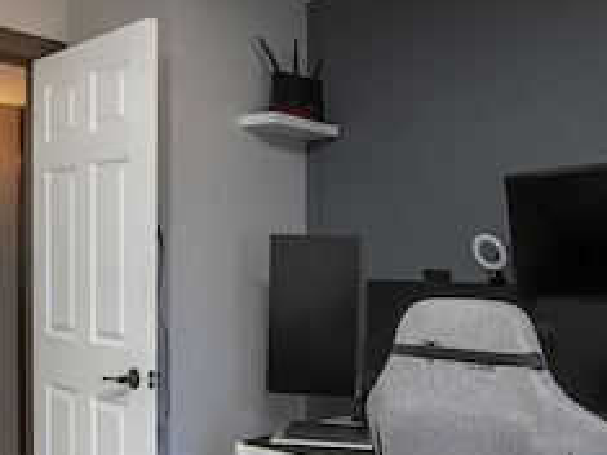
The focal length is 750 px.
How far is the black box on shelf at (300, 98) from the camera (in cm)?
303.1
